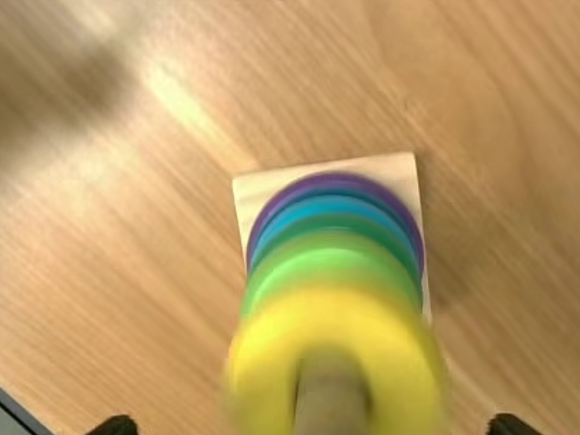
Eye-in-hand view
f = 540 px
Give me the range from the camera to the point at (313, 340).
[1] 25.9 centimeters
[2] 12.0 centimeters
[2] 12.0 centimeters

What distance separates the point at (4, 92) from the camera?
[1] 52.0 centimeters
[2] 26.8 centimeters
[2] 26.8 centimeters

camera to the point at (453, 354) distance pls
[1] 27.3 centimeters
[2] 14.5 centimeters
[1] 27.3 centimeters

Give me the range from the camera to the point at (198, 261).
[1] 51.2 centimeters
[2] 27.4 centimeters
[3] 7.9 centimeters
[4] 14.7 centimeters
[2] 27.4 centimeters

